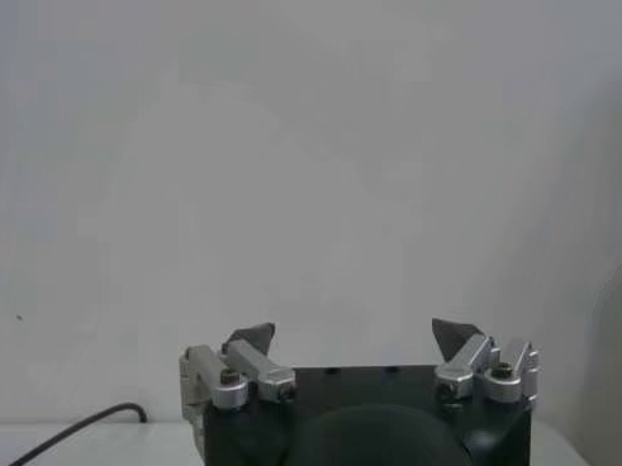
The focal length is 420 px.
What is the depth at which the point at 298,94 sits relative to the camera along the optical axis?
0.456m

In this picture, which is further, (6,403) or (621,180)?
(6,403)

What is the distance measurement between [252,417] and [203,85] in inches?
15.79

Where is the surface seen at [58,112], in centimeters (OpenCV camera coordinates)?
(-26.8, -12.9, 46.7)

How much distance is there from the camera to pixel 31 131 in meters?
0.471

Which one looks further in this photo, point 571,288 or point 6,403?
point 6,403

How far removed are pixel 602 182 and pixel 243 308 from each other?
0.442 m

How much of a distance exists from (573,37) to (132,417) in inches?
26.49

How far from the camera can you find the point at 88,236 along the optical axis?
19.14 inches

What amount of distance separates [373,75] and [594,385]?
46.2 cm

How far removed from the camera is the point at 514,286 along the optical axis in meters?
0.476

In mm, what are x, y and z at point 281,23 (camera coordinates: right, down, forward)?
(-30, -221, 446)

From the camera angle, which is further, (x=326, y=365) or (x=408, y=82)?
(x=326, y=365)

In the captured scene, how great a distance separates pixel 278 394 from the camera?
140 mm

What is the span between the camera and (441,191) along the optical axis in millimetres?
465

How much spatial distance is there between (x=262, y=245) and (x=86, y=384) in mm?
273

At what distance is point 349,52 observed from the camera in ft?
1.470

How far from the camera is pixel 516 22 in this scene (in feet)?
1.441

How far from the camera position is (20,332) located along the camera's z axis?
1.663ft

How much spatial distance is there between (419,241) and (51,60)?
1.446 feet

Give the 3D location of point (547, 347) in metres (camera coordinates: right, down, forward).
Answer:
(0.289, 0.140, 0.484)
